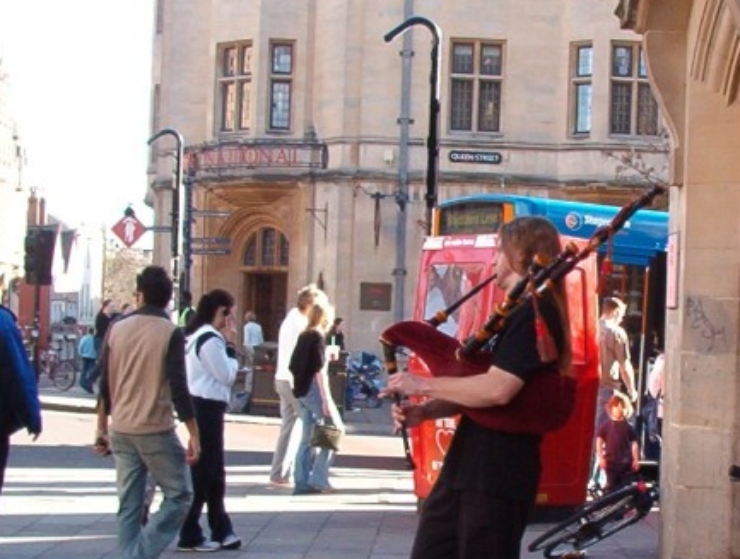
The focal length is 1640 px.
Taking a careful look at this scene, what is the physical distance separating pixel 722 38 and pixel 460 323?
17.0ft

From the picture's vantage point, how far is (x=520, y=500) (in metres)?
5.74

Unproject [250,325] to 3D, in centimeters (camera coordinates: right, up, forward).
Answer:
(-224, -88, 3129)

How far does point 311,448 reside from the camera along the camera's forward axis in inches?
581

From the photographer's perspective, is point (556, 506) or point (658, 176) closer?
point (556, 506)

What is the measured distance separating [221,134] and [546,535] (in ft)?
105

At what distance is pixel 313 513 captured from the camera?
13.3 m

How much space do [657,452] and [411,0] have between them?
2446cm

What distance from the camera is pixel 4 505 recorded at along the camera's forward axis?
44.0ft

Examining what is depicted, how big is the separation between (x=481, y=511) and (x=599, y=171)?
34045mm

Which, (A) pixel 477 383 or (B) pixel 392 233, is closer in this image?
(A) pixel 477 383

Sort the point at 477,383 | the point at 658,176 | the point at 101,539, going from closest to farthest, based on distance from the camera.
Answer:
the point at 477,383 → the point at 101,539 → the point at 658,176

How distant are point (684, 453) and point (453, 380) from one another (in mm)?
3880

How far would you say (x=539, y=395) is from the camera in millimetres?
5648

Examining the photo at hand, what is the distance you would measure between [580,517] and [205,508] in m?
2.78

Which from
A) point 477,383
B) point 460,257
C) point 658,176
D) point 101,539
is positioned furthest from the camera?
point 658,176

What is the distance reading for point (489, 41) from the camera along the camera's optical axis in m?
40.4

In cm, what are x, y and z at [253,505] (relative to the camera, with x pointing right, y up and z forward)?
(-98, -191, 1393)

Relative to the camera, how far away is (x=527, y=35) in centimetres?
4020

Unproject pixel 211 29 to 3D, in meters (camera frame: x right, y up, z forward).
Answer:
(-3.92, 6.22, 42.01)

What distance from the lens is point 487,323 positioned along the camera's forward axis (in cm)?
580

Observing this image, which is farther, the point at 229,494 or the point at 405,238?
the point at 405,238

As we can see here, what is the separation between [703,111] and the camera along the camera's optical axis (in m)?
9.38
